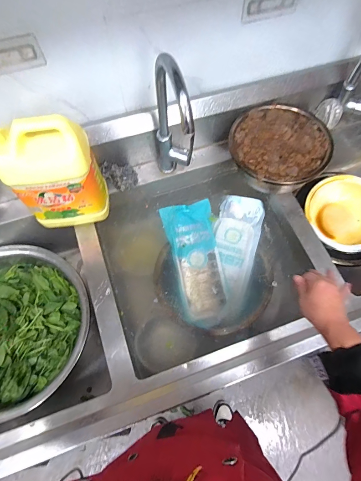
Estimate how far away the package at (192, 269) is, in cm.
90.2
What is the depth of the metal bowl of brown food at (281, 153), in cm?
83.9
